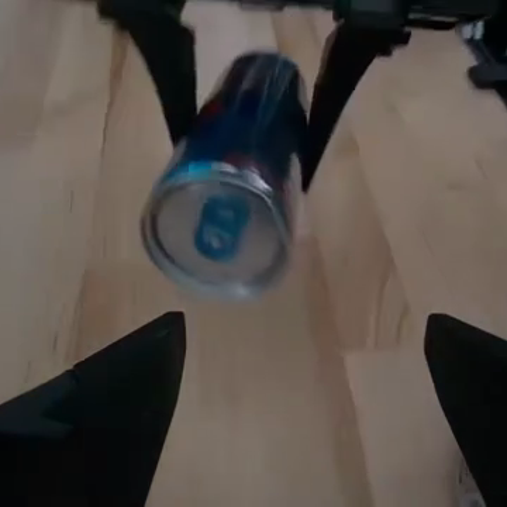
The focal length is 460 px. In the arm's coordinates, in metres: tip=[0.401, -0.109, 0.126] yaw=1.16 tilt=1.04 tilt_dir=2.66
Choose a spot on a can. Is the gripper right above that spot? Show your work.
Can: pixel (218, 213)
Where the gripper would land: (257, 473)
Offset right in the picture ≈ -0.024 m
Offset up in the picture ≈ 0.041 m
Picture right, in the arm's axes = (cos(yaw), sin(yaw)) = (cos(1.16), sin(1.16)) = (0.399, 0.917)
Picture up, in the arm's axes = (-sin(yaw), cos(yaw)) = (-0.917, 0.399)
Move = offset right · picture right + offset up · picture up = -0.024 · (0.399, 0.917) + 0.041 · (-0.917, 0.399) = (-0.047, -0.006) m
Target = tip + move = (0.401, -0.109) + (-0.047, -0.006) = (0.354, -0.115) m
Length of the move = √((-0.047)² + (-0.006)²) = 0.047 m
Lined up (within 0.02 m)? 0.047 ≥ 0.02, so no
